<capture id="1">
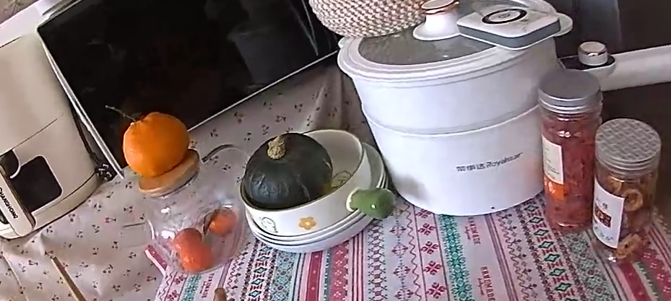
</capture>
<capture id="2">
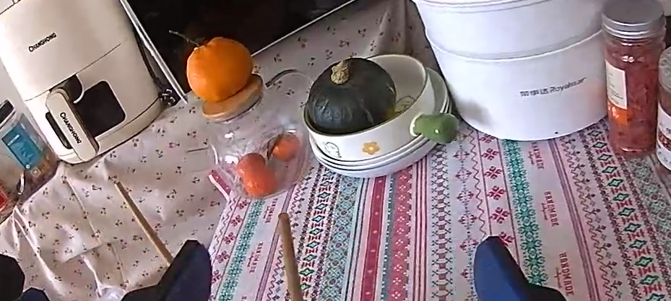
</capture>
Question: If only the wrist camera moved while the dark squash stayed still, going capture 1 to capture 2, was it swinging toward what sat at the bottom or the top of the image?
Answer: the bottom

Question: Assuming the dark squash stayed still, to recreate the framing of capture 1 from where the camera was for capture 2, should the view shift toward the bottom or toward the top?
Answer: toward the top

